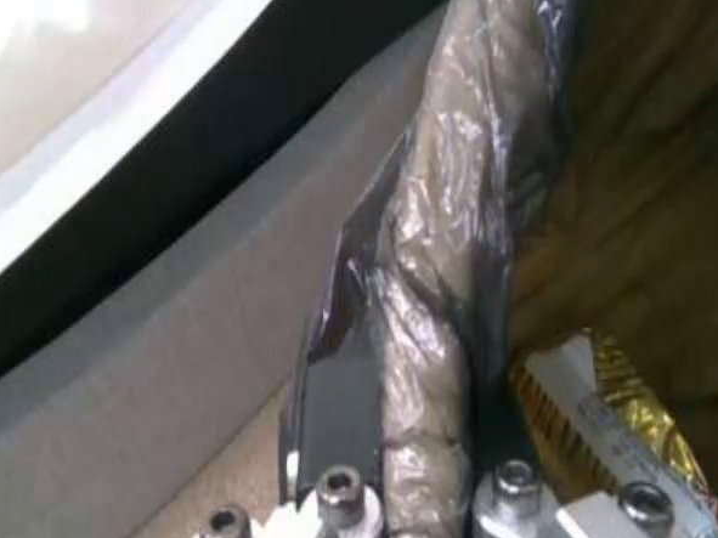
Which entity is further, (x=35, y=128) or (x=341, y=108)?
(x=341, y=108)

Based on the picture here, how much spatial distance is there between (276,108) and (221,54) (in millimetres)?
158

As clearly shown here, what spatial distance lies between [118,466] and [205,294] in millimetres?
134

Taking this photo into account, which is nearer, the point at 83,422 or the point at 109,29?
the point at 109,29

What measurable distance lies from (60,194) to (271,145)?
0.746 ft

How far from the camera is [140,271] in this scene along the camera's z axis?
0.467m

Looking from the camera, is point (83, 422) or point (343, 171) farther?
point (343, 171)

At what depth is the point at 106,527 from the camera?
20.42 inches

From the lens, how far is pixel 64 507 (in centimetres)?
47.6

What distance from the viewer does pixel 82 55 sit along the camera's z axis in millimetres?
334

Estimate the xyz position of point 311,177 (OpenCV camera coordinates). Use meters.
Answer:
(-0.045, -0.063, 0.571)

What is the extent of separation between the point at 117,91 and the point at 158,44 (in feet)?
0.110

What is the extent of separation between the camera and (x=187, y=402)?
0.534 meters

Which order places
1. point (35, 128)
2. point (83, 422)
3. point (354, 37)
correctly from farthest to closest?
point (354, 37) > point (83, 422) > point (35, 128)

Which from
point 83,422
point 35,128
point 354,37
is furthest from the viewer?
point 354,37

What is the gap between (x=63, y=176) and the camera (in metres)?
0.342

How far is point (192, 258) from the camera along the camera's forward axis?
0.491 metres

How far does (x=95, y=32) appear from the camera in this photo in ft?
1.106

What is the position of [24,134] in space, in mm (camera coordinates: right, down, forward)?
(-182, -55, 325)

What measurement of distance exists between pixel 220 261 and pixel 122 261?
83 mm

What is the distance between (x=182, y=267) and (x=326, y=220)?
0.166 metres

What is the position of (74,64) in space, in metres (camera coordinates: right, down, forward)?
(-0.158, -0.084, 0.334)

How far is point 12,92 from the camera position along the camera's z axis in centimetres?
31.3
